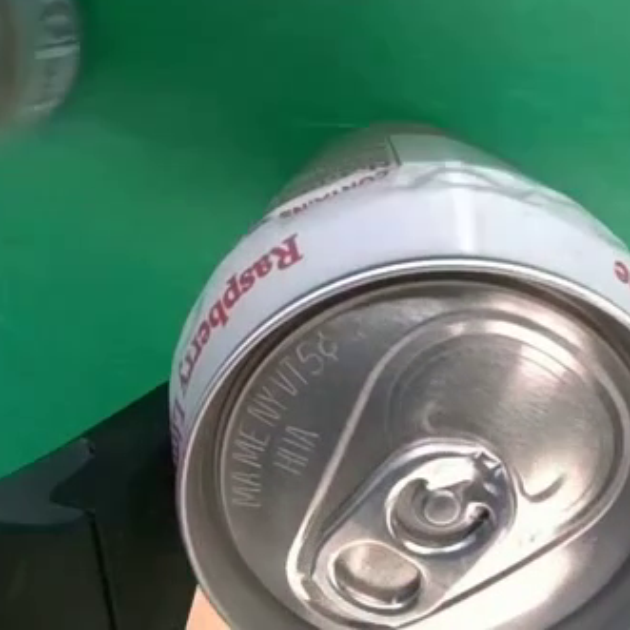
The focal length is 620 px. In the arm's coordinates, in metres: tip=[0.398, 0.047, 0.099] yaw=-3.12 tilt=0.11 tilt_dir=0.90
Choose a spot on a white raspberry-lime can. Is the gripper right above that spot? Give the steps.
White raspberry-lime can: pixel (444, 438)
Going straight down, the gripper lands at: (429, 394)
Error right in the image ≈ 0.000 m
Error up in the image ≈ 0.019 m, ignoring height (the point only appears below the landing spot because of the viewpoint)
Image right, in the arm's axes = (cos(yaw), sin(yaw)) = (cos(-3.12), sin(-3.12)) = (-1.000, -0.022)
Image up, in the arm's axes = (-sin(yaw), cos(yaw)) = (0.022, -1.000)
Move = error right × image right + error up × image up = 0.000 × (-1.000, -0.022) + 0.019 × (0.022, -1.000) = (0.000, -0.019) m
New position = tip + move = (0.398, 0.047) + (0.000, -0.019) = (0.398, 0.028) m
Distance to move = √(0.000² + (-0.019)²) = 0.019 m
Lined up (within 0.02 m)? 0.019 < 0.02, so yes
